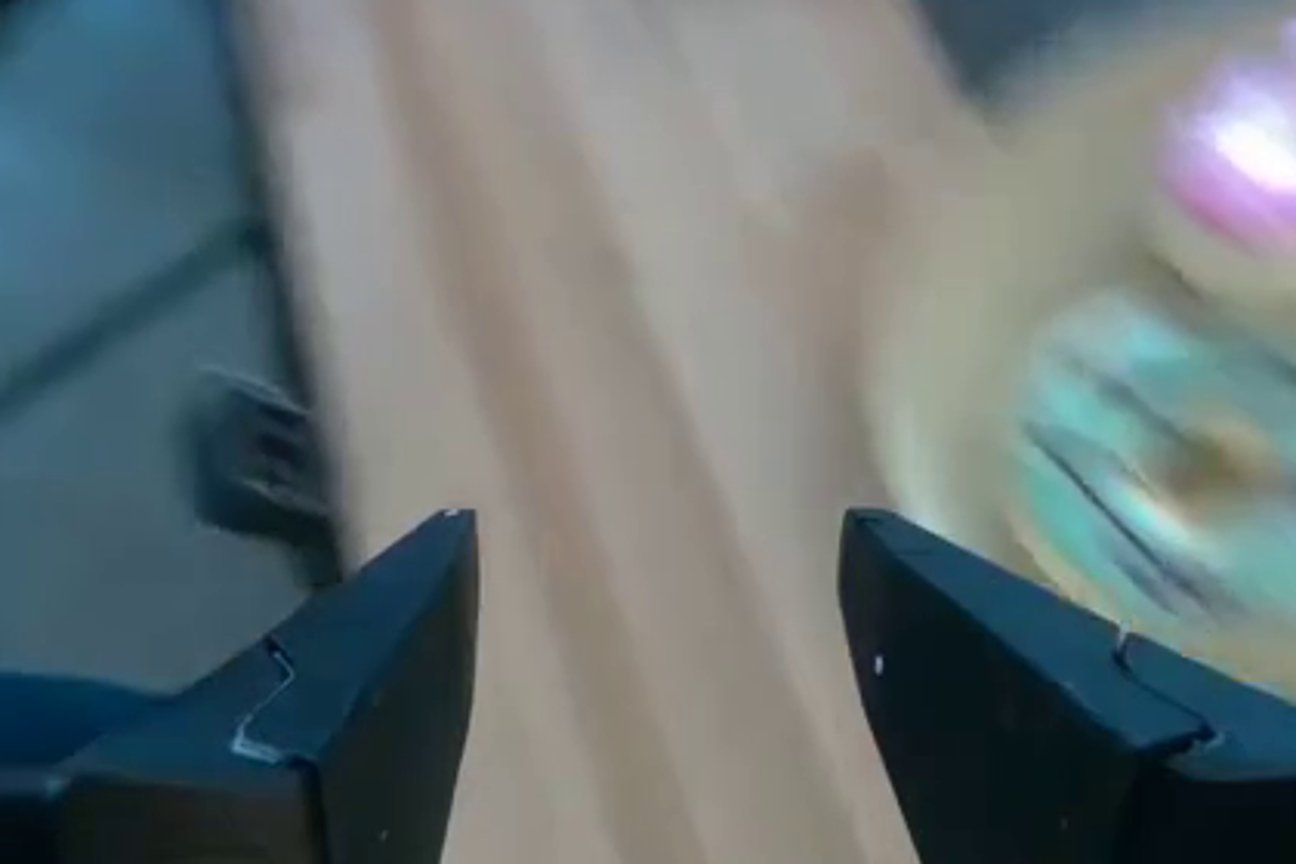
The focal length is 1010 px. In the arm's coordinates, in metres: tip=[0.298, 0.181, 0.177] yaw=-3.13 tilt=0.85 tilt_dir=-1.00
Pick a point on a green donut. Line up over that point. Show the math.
Green donut: at (1223, 507)
Spot straight below the gripper: (992, 671)
Offset right in the image ≈ 0.057 m
Offset up in the image ≈ 0.036 m
Image right, in the arm's axes = (cos(yaw), sin(yaw)) = (cos(-3.13), sin(-3.13)) = (-1.000, -0.012)
Image up, in the arm's axes = (-sin(yaw), cos(yaw)) = (0.012, -1.000)
Move = offset right × image right + offset up × image up = 0.057 × (-1.000, -0.012) + 0.036 × (0.012, -1.000) = (-0.057, -0.037) m
Goal = tip + move = (0.298, 0.181) + (-0.057, -0.037) = (0.241, 0.144) m
Distance to move = √((-0.057)² + (-0.037)²) = 0.068 m
Lined up before moving (within 0.02 m)? 0.068 ≥ 0.02, so no
